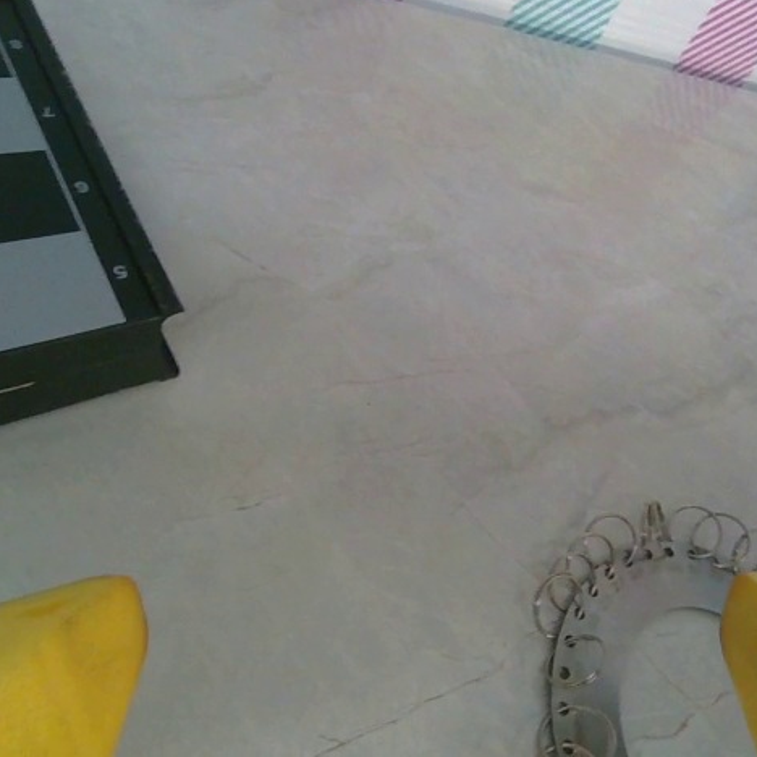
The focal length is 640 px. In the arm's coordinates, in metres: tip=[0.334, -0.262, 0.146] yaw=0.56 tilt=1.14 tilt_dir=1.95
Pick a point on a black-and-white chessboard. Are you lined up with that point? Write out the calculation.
Black-and-white chessboard: at (36, 254)
Where the gripper would land if lowered straight down: (277, 733)
Offset right in the picture ≈ -0.101 m
Offset up in the picture ≈ 0.123 m
Picture right, in the arm's axes = (cos(yaw), sin(yaw)) = (cos(0.56), sin(0.56)) = (0.847, 0.531)
Picture up, in the arm's axes = (-sin(yaw), cos(yaw)) = (-0.531, 0.847)
Move = offset right × picture right + offset up × picture up = -0.101 × (0.847, 0.531) + 0.123 × (-0.531, 0.847) = (-0.151, 0.051) m
Target = tip + move = (0.334, -0.262) + (-0.151, 0.051) = (0.183, -0.211) m
Length of the move = √((-0.151)² + 0.051²) = 0.159 m
Lined up (within 0.02 m)? 0.159 ≥ 0.02, so no
